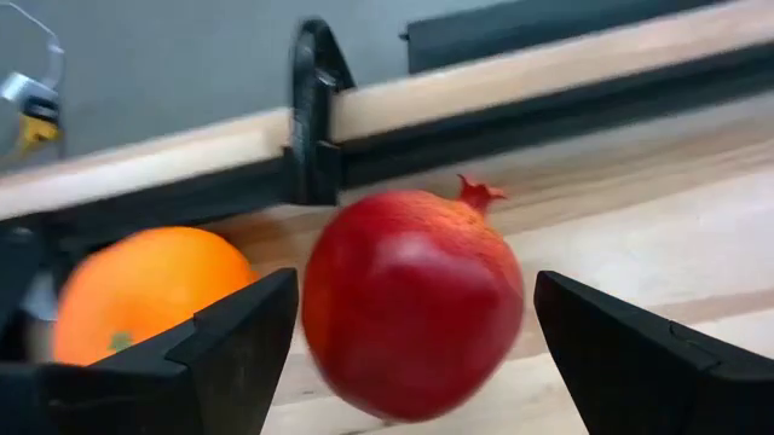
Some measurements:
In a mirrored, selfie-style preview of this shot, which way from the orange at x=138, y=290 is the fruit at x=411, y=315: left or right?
left
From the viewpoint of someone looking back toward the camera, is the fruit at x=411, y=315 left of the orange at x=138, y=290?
yes
